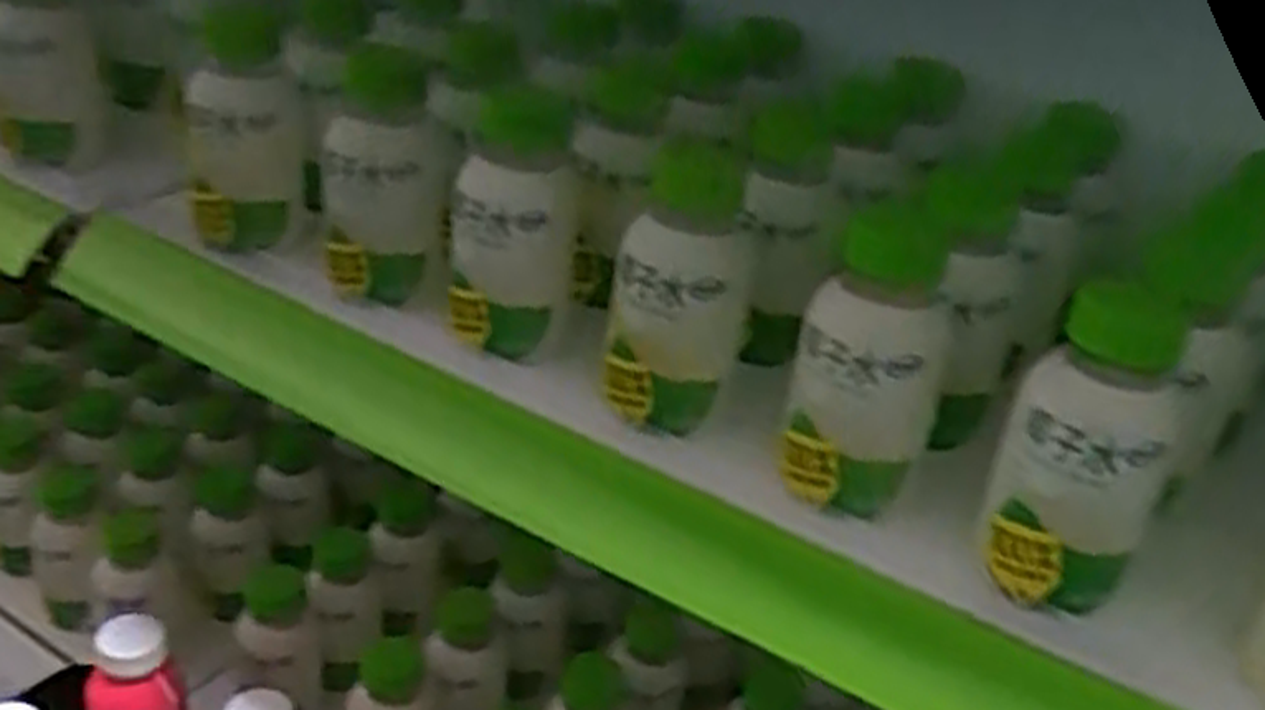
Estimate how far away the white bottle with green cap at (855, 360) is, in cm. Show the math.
Endpoints: (906, 203), (836, 510)
True size ≈ 12.9 cm
Apparent size = sqrt((906 - 836)^2 + (510 - 203)^2) = 315 px
Focal length ≈ 1230 px
Depth = focal length * true size / apparent size = 1230 * 12.9 / 315 = 50.4 cm
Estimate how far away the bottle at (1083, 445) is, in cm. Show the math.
Endpoints: (1140, 285), (1027, 607)
True size ≈ 12.9 cm
Apparent size = sqrt((1140 - 1027)^2 + (607 - 285)^2) = 341 px
Depth = focal length * true size / apparent size = 1230 * 12.9 / 341 = 46.5 cm
